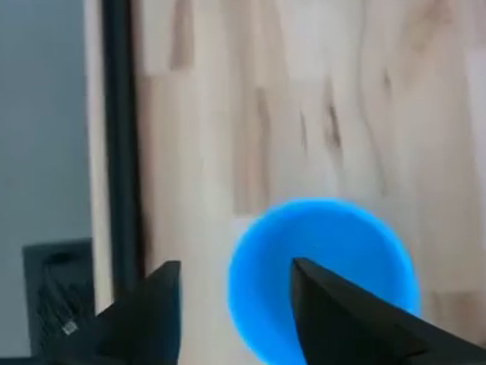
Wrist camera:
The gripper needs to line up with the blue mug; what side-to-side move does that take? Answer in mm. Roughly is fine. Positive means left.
-55
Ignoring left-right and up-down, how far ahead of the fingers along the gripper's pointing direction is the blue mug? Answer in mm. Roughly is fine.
96
